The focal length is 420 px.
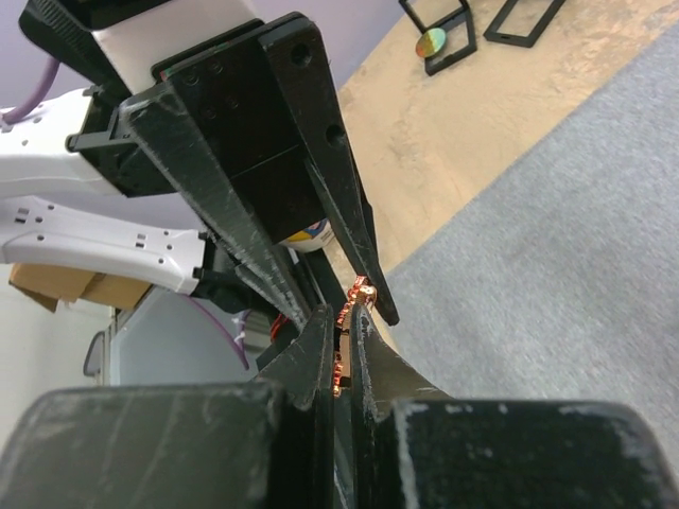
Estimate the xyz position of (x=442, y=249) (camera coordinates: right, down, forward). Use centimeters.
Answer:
(10.3, -1.2, 45.2)

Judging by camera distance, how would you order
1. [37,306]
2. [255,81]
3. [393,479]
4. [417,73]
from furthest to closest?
[37,306] > [417,73] > [255,81] > [393,479]

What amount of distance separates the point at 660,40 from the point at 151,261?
0.533 meters

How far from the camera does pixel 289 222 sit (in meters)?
0.192

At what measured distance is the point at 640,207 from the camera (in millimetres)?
340

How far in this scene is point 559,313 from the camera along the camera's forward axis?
35.4cm

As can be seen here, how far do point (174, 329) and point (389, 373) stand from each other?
0.770m

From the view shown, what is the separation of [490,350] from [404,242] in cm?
16.4

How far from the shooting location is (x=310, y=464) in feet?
0.183

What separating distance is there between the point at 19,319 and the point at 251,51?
1040mm

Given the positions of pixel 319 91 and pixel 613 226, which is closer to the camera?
pixel 319 91

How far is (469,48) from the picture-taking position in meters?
0.513

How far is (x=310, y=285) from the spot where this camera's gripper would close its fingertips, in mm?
431

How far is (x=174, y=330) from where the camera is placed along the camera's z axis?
770 mm

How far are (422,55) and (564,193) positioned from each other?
29.0 centimetres

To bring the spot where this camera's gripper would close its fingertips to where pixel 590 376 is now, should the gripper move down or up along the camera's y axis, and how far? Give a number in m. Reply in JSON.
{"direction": "down", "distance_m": 0.073}

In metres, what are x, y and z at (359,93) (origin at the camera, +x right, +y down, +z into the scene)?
(0.017, -0.260, 0.647)

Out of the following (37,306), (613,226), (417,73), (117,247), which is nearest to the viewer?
(613,226)

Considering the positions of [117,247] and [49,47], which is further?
[117,247]

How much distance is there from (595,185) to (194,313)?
25.24 inches

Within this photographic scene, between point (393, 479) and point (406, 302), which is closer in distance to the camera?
point (393, 479)

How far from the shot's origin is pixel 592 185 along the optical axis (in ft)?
1.216

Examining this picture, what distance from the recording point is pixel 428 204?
0.487 meters

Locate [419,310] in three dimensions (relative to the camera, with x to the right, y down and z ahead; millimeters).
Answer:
(76, 52, 446)

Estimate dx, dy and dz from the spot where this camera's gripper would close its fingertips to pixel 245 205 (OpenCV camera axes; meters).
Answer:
(-0.039, -0.040, 0.017)

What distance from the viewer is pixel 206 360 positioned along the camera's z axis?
67.2 centimetres

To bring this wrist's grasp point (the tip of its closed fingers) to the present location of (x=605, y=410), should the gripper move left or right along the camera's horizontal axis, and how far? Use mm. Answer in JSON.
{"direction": "right", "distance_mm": 22}
